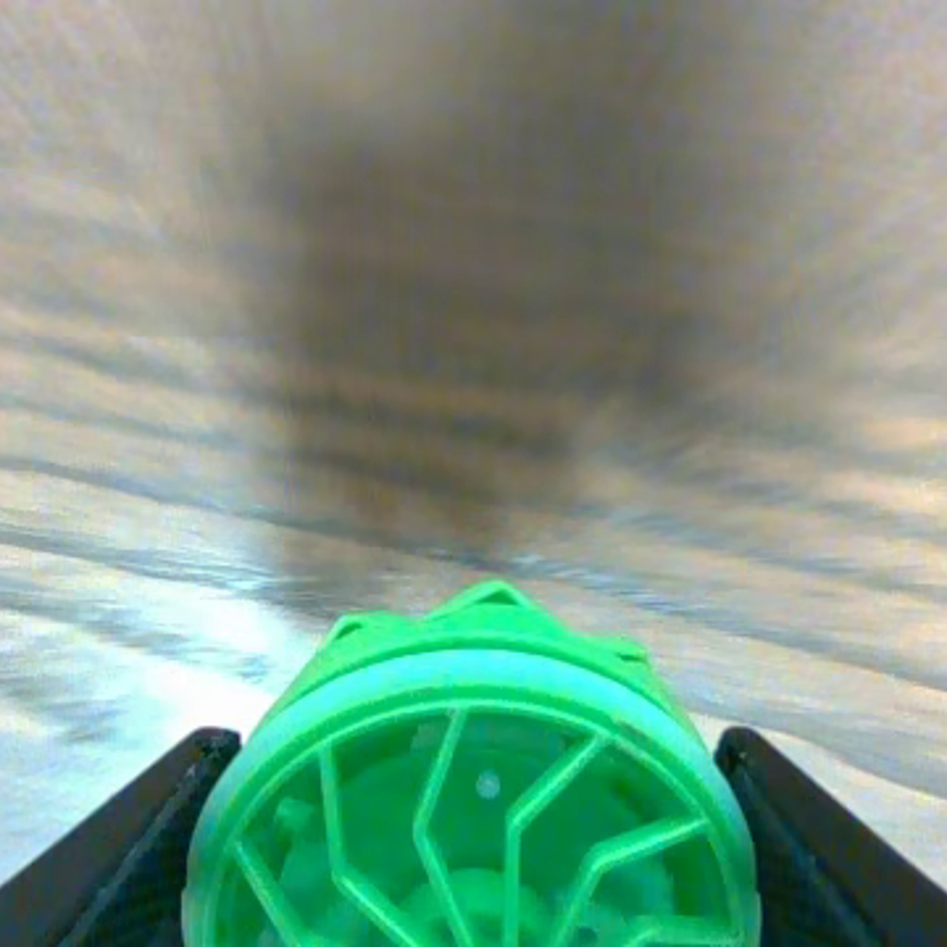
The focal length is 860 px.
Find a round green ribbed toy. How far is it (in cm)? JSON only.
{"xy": [472, 801], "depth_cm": 8.3}
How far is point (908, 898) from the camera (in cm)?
6.1
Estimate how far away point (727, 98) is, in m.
0.145
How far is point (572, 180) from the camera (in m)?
0.146
